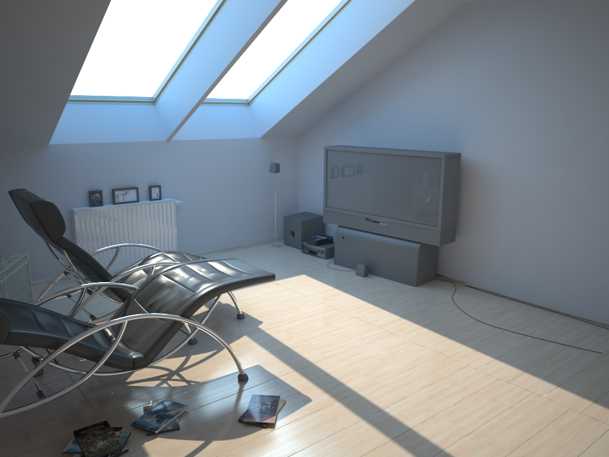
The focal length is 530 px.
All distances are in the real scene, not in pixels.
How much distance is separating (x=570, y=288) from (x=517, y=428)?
2.18 meters

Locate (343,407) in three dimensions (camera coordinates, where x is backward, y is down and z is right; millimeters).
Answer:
(-3396, 1151, 251)

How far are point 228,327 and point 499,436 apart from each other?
2.41 metres

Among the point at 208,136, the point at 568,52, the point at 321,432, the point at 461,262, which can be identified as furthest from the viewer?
the point at 208,136

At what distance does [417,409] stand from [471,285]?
2.66m

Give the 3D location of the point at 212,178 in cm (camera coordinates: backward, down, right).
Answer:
(-691, -66, -121)

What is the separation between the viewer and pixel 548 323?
4.77 metres

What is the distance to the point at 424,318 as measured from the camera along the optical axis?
4861 millimetres

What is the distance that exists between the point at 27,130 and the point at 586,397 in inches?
210

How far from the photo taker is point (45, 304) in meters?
5.15

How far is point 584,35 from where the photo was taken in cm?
452

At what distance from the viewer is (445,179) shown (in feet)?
17.6

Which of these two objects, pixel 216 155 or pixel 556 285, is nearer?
pixel 556 285

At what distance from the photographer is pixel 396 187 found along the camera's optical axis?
5.80m

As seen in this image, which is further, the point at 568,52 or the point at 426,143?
the point at 426,143

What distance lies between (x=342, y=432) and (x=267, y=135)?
4900 mm

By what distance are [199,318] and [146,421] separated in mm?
1690

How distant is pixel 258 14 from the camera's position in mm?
4633

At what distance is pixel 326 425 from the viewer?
126 inches

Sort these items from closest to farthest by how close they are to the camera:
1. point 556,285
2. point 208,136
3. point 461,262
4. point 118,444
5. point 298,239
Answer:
point 118,444 < point 556,285 < point 461,262 < point 208,136 < point 298,239

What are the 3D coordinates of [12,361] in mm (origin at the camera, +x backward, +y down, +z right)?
(-3991, 1006, -2212)

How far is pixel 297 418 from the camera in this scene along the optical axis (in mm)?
3267

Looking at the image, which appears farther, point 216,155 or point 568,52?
point 216,155
